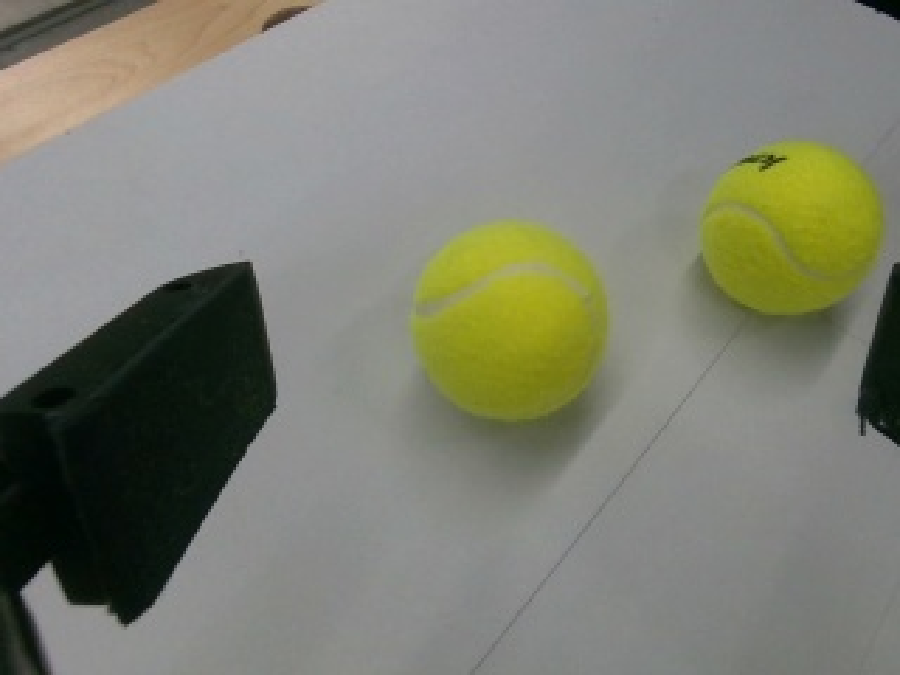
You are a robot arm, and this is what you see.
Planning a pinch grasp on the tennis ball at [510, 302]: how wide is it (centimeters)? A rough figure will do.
6cm.
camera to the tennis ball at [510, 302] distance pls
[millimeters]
179mm.
